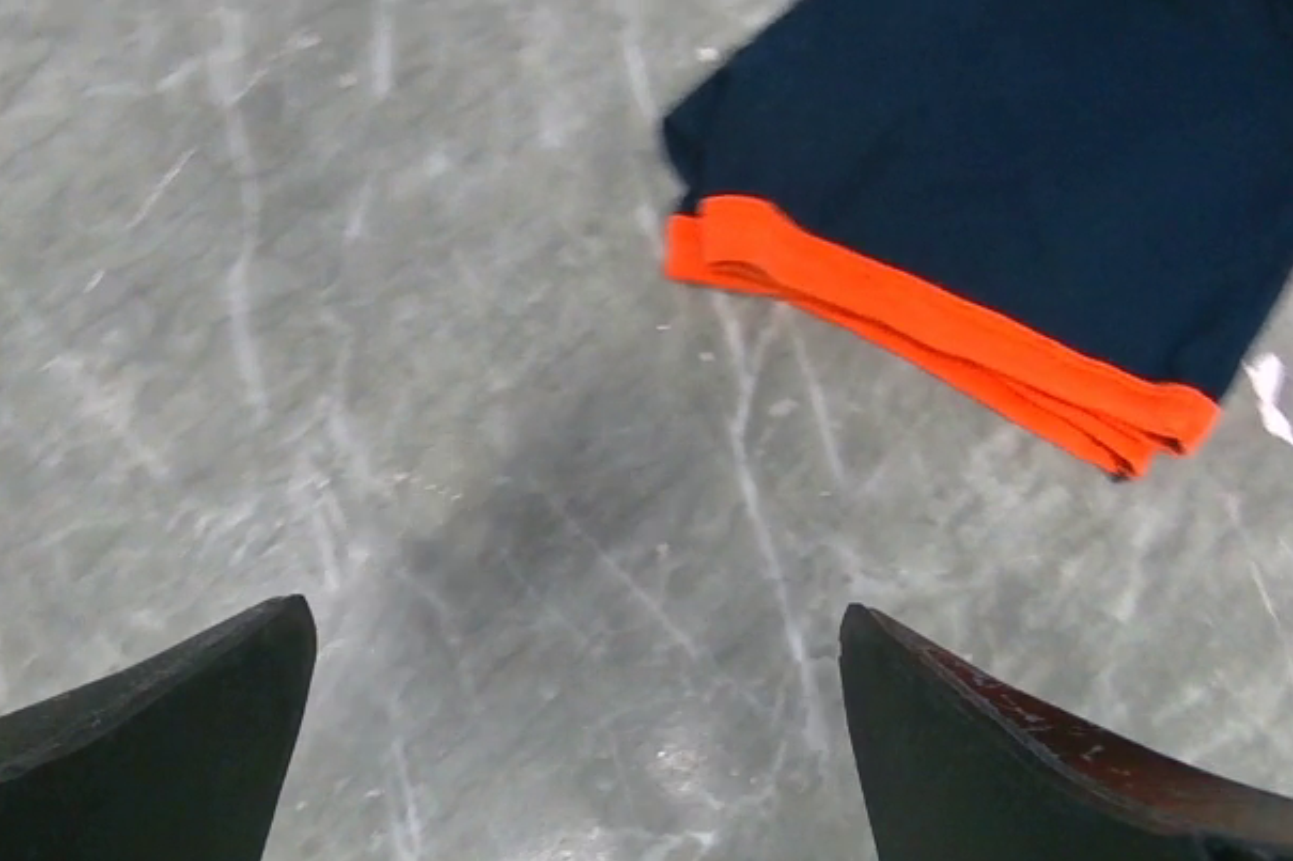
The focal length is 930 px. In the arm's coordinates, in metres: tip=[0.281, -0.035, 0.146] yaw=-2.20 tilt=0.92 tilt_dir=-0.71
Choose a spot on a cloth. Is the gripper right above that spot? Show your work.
Cloth: at (1018, 180)
Going straight down, the gripper lands at: (545, 584)
Error right in the image ≈ 0.148 m
Error up in the image ≈ 0.130 m
Image right, in the arm's axes = (cos(yaw), sin(yaw)) = (cos(-2.20), sin(-2.20)) = (-0.589, -0.808)
Image up, in the arm's axes = (-sin(yaw), cos(yaw)) = (0.808, -0.589)
Move = error right × image right + error up × image up = 0.148 × (-0.589, -0.808) + 0.130 × (0.808, -0.589) = (0.018, -0.196) m
Goal = tip + move = (0.281, -0.035) + (0.018, -0.196) = (0.299, -0.231) m
Length of the move = √(0.018² + (-0.196)²) = 0.197 m
Lined up (within 0.02 m)? 0.197 ≥ 0.02, so no
